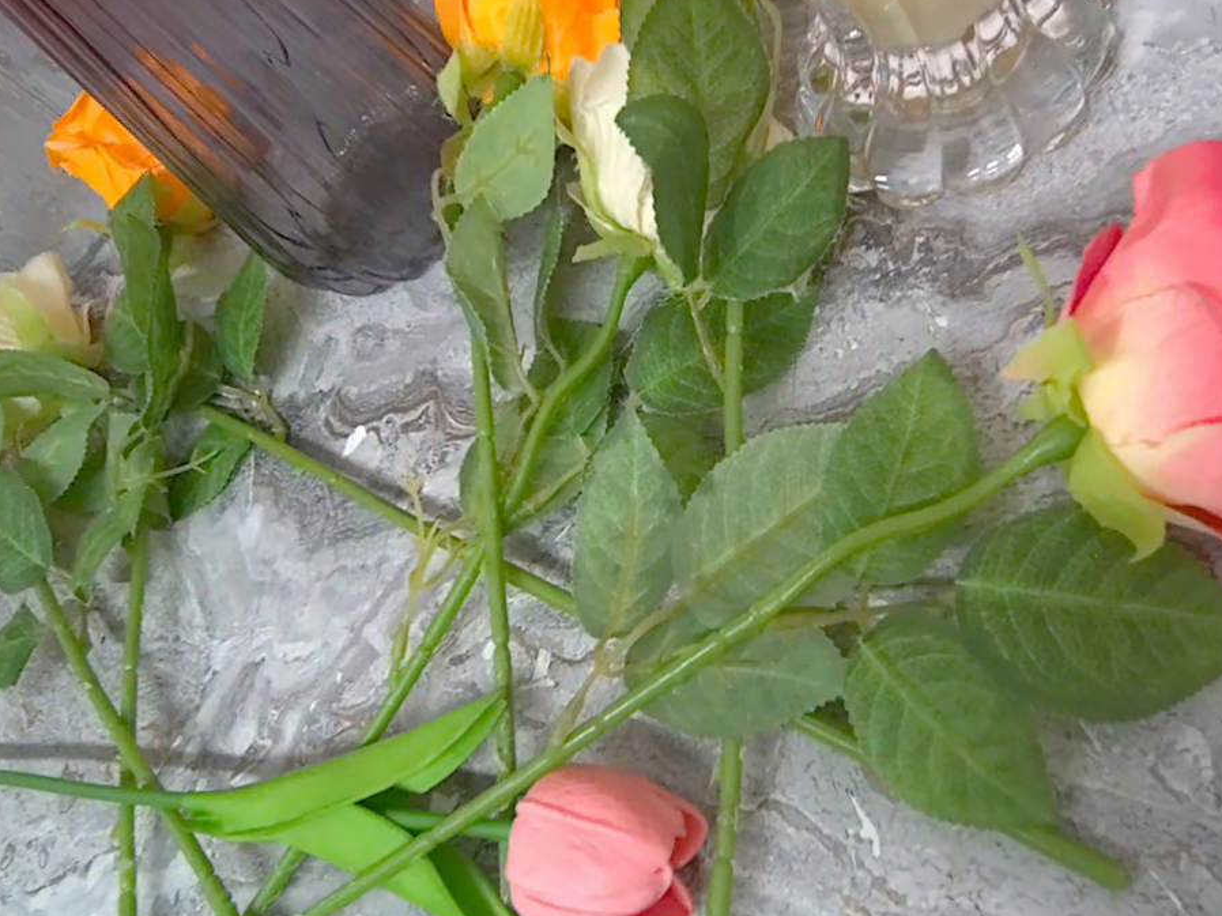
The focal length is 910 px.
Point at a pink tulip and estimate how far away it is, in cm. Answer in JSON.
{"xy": [603, 837], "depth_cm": 20.9}
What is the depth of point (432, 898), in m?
0.238
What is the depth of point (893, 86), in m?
0.251
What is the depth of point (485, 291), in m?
0.270
